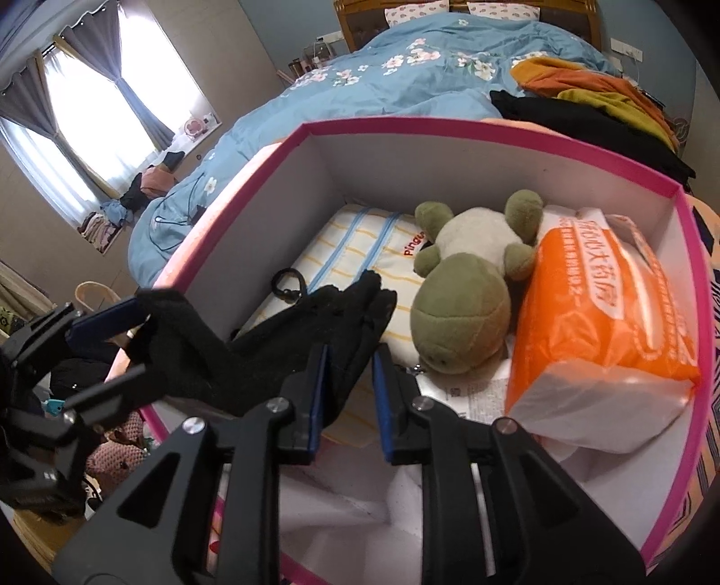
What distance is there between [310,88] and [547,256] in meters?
1.26

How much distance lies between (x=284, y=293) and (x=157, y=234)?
2.609 feet

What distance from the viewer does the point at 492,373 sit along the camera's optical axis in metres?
0.13

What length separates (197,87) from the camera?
1598mm

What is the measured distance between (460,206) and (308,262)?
131 mm

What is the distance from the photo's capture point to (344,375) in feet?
0.33

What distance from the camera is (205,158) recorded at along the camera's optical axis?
970 millimetres

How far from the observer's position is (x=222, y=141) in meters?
0.96

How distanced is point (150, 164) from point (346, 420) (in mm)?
2470

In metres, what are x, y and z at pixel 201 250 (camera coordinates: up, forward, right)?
(0.021, 0.166, -0.098)

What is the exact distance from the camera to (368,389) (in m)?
0.17

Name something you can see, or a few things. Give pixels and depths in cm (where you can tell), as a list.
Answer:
- box [450, 130]: 15.0 cm
- orange tissue pack [599, 315]
- striped pouch [356, 243]: 22.8 cm
- green turtle plush [459, 315]: 11.9 cm
- glove [270, 356]

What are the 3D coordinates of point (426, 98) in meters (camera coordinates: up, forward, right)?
(0.496, 0.608, 0.210)

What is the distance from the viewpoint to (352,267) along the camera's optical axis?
217 mm

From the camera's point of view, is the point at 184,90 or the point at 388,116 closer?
the point at 388,116

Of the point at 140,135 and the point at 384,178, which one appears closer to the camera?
the point at 384,178

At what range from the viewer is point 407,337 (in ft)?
0.57

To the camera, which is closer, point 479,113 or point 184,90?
point 479,113
